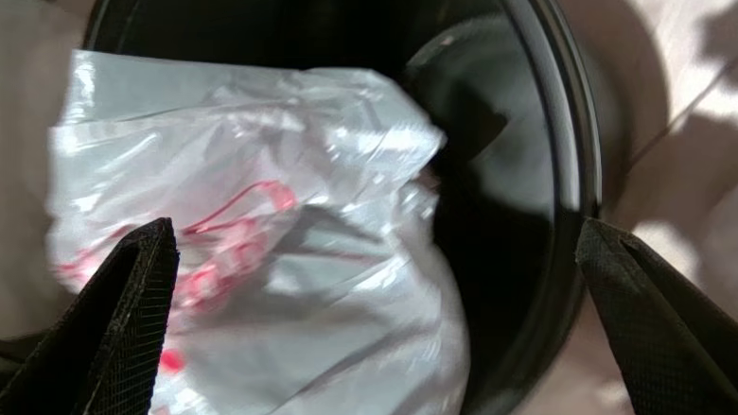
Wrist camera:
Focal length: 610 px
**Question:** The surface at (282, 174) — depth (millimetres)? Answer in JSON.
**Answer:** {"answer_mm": 315}

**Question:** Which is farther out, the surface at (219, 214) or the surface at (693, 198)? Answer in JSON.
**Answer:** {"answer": "surface at (693, 198)"}

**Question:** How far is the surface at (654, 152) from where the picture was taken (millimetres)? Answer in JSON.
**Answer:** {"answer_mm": 413}

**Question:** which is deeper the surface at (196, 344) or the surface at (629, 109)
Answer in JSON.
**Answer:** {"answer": "surface at (629, 109)"}

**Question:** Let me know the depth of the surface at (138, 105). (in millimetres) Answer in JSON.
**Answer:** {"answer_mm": 296}

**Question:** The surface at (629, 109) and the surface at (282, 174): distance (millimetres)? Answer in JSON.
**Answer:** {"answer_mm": 243}

